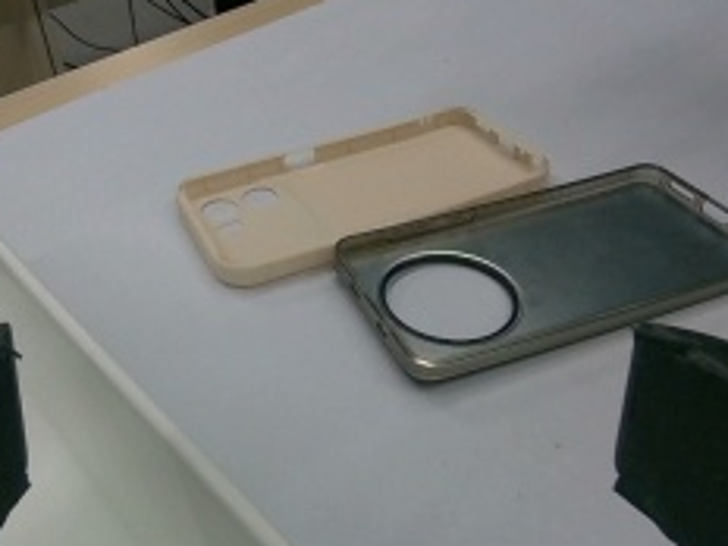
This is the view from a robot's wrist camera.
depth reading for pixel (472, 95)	42.0 centimeters.
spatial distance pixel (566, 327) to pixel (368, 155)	14.8 centimeters.
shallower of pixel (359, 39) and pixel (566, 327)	Pixel (566, 327).
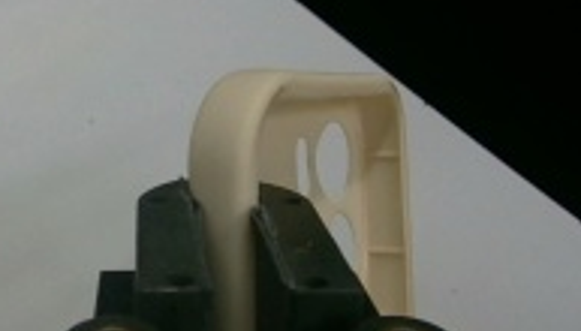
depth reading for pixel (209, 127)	11.2 centimeters.
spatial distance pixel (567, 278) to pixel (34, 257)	30.9 centimeters.
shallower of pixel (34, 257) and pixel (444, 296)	Pixel (34, 257).
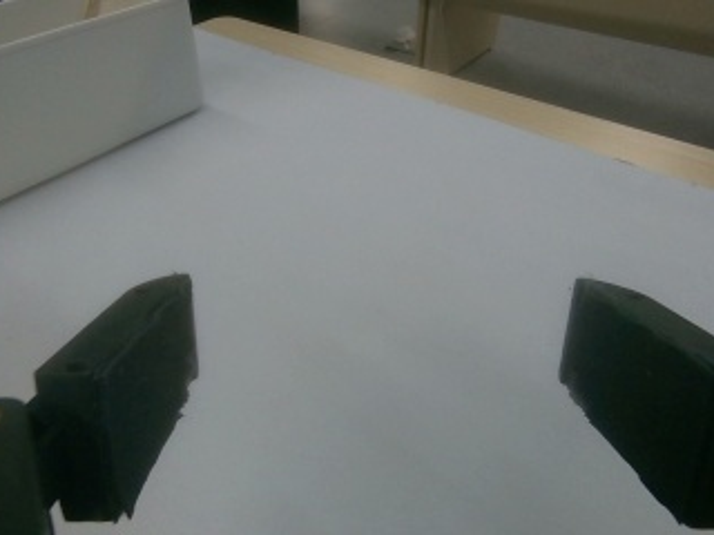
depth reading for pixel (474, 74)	203.2 centimeters.
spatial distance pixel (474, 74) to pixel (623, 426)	216.1 centimeters.
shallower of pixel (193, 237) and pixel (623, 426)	Pixel (623, 426).
